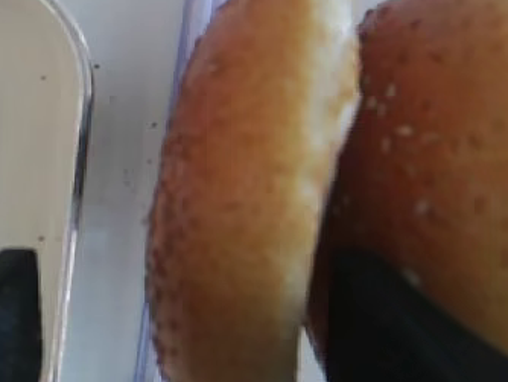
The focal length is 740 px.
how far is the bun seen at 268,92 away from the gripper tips approx 4.0cm
